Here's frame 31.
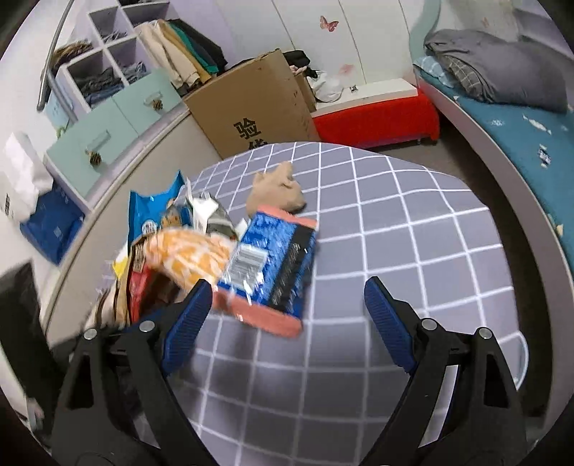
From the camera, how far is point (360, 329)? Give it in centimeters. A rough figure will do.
12
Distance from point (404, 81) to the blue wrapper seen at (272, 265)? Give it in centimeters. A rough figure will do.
156
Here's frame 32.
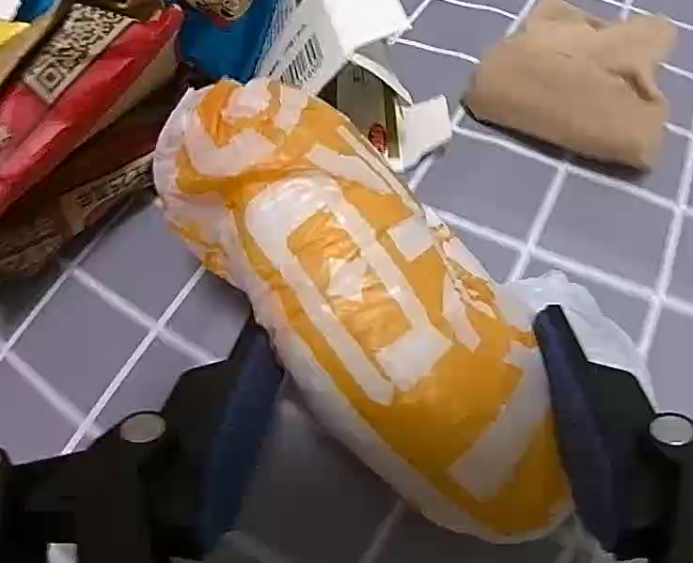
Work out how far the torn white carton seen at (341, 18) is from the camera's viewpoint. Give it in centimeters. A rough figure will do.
13
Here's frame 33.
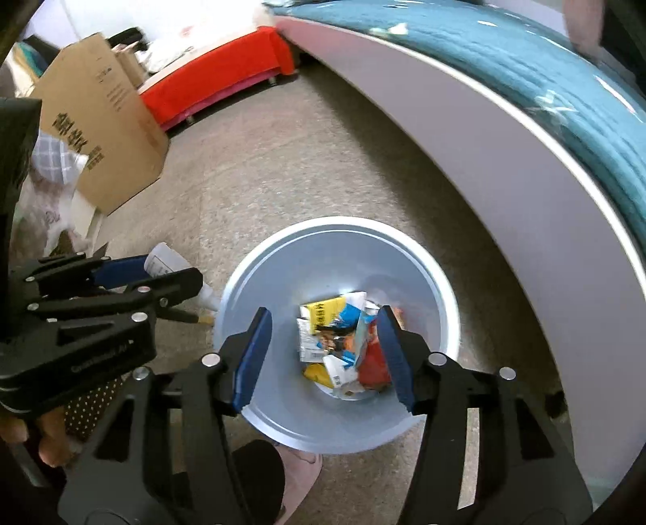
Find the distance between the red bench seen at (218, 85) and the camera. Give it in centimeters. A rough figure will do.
94
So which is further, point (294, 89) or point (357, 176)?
point (294, 89)
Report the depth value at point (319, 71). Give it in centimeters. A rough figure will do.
101
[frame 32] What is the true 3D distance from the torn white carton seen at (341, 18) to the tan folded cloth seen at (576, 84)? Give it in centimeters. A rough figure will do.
7
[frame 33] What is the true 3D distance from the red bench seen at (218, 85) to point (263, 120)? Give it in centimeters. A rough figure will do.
43
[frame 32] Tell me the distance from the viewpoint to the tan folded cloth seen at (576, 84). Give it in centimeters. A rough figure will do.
15
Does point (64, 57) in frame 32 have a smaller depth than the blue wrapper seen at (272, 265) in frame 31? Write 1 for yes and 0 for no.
1
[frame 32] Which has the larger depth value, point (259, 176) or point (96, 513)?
point (259, 176)
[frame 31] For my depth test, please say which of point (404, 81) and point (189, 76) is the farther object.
point (404, 81)
